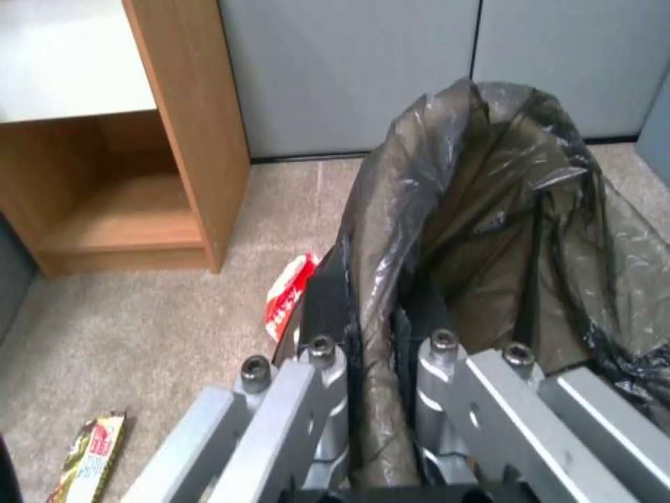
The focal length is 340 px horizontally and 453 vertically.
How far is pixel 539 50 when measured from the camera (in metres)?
0.768

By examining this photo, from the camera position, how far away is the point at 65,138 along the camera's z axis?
77.8cm

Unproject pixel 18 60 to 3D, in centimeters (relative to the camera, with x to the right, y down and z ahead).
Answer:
(-45.4, -21.2, 49.3)

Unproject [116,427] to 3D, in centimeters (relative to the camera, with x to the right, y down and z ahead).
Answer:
(-34.5, 20.6, 54.4)

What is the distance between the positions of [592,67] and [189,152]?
892mm

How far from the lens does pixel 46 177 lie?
0.728 m

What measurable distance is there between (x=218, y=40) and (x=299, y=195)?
12.44 inches

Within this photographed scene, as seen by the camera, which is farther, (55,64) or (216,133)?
(216,133)

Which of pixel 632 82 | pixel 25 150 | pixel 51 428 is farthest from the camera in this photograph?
pixel 632 82

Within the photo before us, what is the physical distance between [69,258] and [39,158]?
0.538ft

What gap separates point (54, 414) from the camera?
22.33 inches

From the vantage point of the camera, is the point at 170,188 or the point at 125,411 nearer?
the point at 125,411

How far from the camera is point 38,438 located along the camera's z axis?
1.789 ft

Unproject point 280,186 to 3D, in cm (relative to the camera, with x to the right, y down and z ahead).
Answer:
(-13.7, -13.7, 90.4)

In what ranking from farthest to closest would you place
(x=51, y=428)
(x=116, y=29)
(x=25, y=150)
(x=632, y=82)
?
(x=632, y=82)
(x=25, y=150)
(x=51, y=428)
(x=116, y=29)

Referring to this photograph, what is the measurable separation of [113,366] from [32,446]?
0.436 ft

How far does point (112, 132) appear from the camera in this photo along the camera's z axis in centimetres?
89.5

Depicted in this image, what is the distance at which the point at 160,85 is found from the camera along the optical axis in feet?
1.726

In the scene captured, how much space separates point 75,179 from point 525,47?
3.497 ft

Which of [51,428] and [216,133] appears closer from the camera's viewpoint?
[51,428]

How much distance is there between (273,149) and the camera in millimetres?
955

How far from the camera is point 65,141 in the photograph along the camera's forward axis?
77.8 cm

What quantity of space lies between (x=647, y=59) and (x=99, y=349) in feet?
4.061
